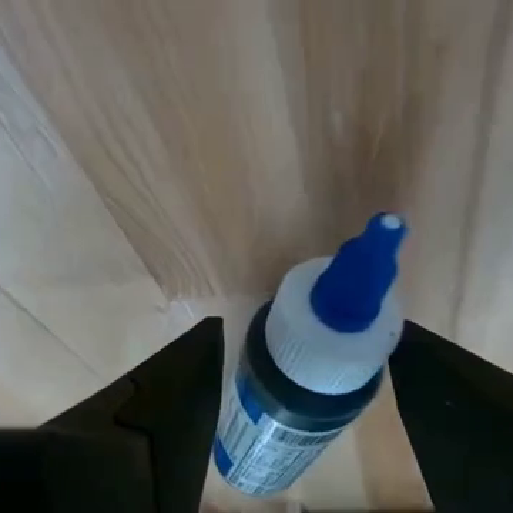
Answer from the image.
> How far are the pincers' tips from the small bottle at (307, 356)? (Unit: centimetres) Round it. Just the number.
2
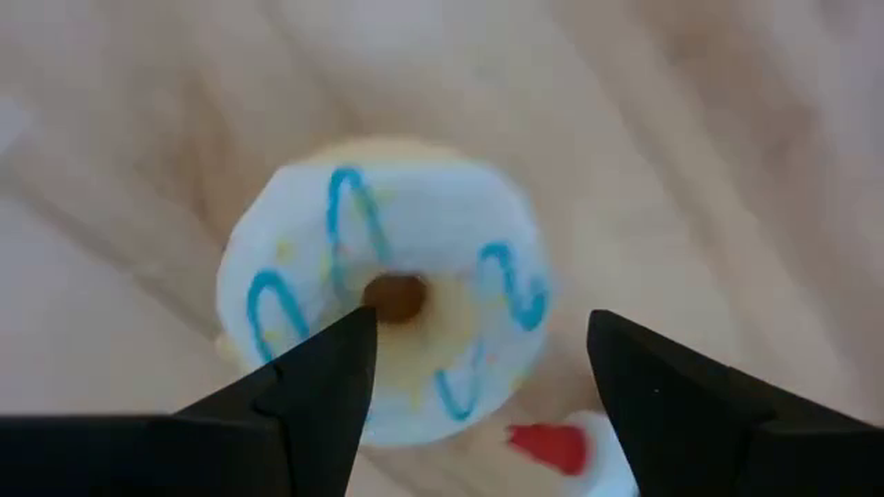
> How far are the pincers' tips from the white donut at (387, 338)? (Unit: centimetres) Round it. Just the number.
3
